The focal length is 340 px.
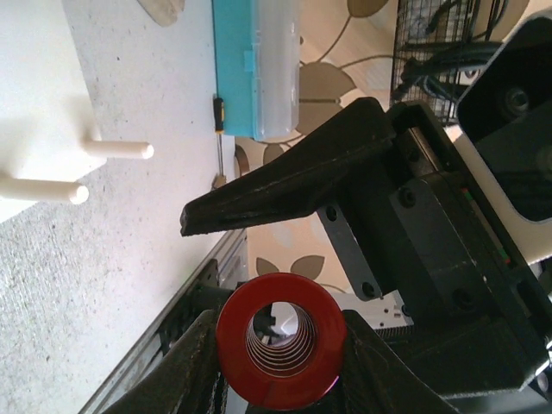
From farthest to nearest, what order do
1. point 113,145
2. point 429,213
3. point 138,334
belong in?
point 138,334 → point 113,145 → point 429,213

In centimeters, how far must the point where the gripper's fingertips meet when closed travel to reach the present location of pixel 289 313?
34.9

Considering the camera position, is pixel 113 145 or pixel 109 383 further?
pixel 109 383

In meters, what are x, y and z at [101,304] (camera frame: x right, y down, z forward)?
(-0.185, 0.096, 0.342)

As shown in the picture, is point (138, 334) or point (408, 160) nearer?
point (408, 160)

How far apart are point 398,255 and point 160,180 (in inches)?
14.80

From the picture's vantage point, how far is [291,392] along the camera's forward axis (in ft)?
0.258

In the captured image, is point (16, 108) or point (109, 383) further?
point (109, 383)

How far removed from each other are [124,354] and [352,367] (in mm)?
397

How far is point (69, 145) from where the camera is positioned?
0.268 metres

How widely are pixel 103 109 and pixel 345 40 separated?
0.527 metres

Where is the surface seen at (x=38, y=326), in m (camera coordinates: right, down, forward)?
(-0.198, 0.094, 0.270)

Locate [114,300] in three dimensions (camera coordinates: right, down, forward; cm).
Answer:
(-18.1, 9.7, 36.2)

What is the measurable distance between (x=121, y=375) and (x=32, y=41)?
338 mm

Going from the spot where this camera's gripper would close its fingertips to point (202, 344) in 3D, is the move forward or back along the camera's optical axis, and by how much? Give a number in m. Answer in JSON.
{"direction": "back", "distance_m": 0.028}

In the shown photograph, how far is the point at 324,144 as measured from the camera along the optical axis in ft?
0.367

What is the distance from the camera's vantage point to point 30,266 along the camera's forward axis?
0.259 metres

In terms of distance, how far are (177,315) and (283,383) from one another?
1.484 ft

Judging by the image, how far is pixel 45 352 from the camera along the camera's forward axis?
27.8 centimetres

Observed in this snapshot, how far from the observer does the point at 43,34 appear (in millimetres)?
239

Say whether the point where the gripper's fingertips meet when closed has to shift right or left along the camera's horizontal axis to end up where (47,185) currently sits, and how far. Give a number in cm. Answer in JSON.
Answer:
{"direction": "left", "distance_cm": 14.6}

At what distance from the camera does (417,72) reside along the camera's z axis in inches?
21.77

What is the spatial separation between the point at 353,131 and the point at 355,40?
655mm

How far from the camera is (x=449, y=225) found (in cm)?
10.3

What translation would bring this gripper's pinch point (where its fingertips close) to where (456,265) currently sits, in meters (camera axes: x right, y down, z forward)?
(0.054, -0.017, 0.009)

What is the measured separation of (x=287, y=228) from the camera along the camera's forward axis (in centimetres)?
84.0

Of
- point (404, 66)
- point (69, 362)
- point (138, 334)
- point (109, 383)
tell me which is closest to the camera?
point (69, 362)
